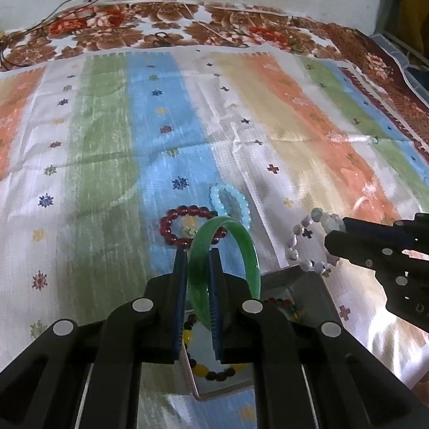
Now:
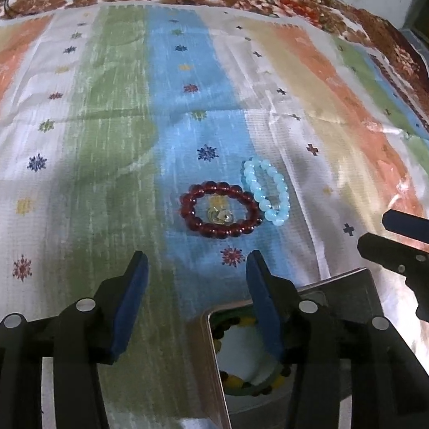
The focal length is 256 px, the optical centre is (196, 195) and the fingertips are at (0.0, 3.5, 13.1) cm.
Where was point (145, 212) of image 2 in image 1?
[132, 234]
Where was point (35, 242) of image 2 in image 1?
[48, 261]
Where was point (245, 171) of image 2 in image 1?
[211, 195]
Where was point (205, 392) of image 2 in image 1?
[182, 374]
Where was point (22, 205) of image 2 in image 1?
[36, 234]
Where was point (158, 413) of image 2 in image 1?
[147, 389]
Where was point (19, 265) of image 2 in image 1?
[37, 279]
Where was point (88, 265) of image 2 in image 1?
[91, 277]
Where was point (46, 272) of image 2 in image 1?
[59, 284]
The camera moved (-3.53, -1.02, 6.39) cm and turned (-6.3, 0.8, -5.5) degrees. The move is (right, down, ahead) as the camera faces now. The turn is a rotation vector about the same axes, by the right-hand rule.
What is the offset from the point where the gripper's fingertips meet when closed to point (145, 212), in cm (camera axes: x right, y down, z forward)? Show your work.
Match in image 1: (132, 234)
Lens distortion: too large to triangulate
Depth by eye ~ 23.4 cm
Right of the camera = (x - centre x) * depth / focal length = (145 - 196) * 23.4 / 256 = -4.7 cm
Down from the camera = (y - centre y) * depth / focal length = (212 - 195) * 23.4 / 256 = 1.6 cm
Offset = (right, down, depth) - fingertips = (-4.7, 1.6, 23.4) - (0.0, 3.5, 13.1) = (-4.7, -1.9, 10.3) cm
Would closing now pinch that exact spot? no
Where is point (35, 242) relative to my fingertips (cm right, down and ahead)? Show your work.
Match in image 1: (48, 261)
Lens distortion: too large to triangulate
Depth by eye ~ 19.2 cm
Right of the camera ~ -14.3 cm
Down from the camera ~ 4.1 cm
Offset = (right, down, depth) - fingertips = (-14.3, 4.1, 19.2) - (0.0, 3.5, 13.1) = (-14.3, 0.6, 6.1) cm
Would closing now pinch that exact spot? no
